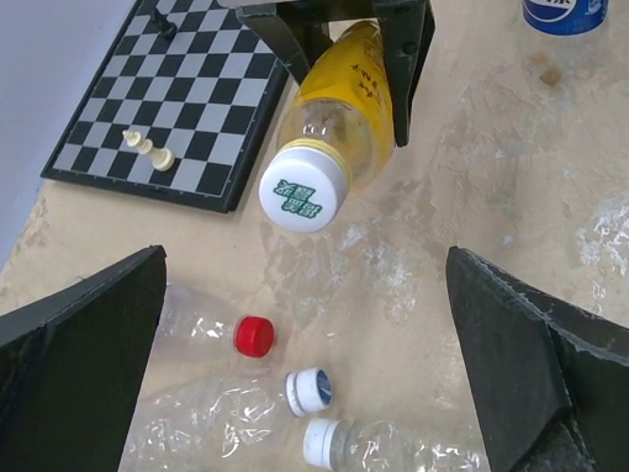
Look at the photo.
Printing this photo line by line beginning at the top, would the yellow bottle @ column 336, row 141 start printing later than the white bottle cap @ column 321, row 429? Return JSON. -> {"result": "no"}
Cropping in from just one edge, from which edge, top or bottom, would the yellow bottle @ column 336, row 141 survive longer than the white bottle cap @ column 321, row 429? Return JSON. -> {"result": "bottom"}
